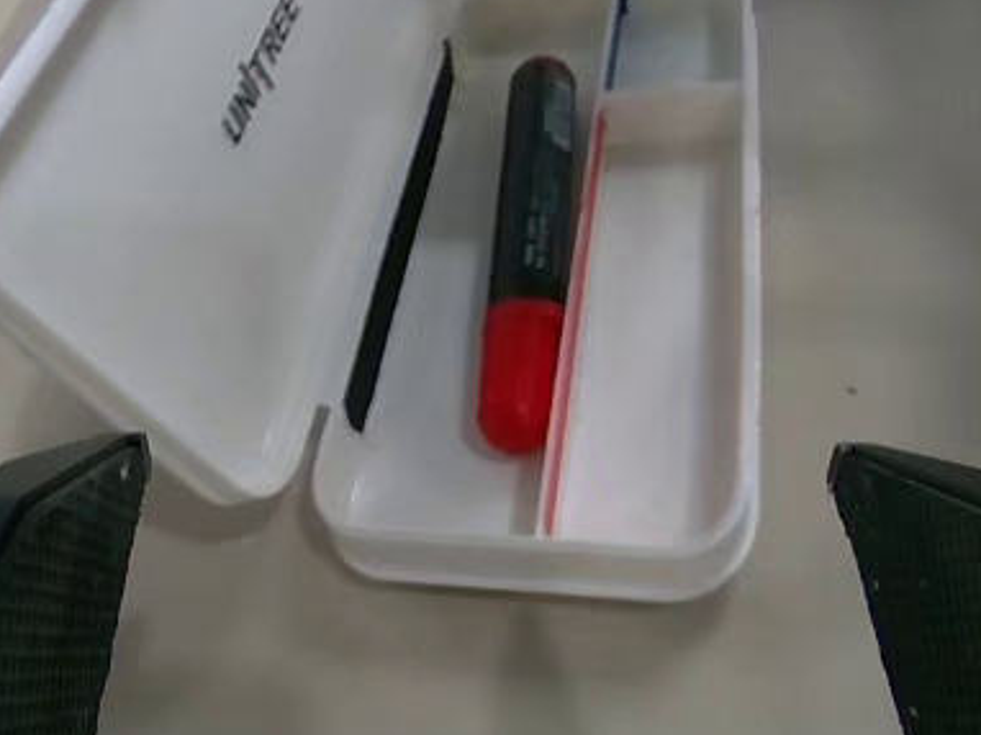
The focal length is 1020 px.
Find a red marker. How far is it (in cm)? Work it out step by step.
Location: (538, 165)
Endpoints: (494, 251), (568, 259)
Apparent size = sqrt((568 - 494)^2 + (259 - 251)^2) = 74 px
Actual size ≈ 1.8 cm
Distance from the camera = focal length * actual size / apparent size = 1020 * 1.8 / 74 = 24.8 cm
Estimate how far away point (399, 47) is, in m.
0.291
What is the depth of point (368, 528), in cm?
21.1
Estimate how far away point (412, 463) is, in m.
0.231
